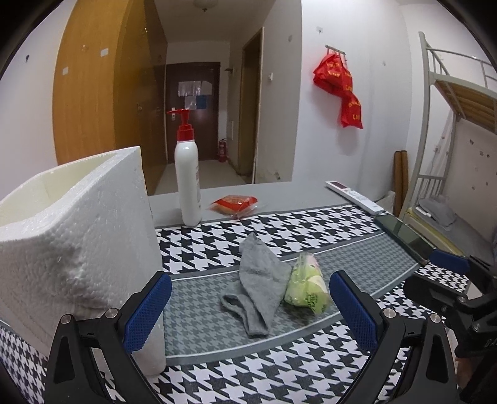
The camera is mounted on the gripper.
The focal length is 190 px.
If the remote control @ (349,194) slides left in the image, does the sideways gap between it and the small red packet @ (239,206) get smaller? Yes
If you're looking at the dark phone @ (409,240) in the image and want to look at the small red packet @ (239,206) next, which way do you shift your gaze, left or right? Left
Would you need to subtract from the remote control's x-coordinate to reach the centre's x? Yes
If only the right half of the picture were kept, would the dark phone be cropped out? No
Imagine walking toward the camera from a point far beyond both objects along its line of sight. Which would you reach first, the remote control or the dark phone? The remote control
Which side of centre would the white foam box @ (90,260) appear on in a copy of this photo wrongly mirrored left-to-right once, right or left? Right
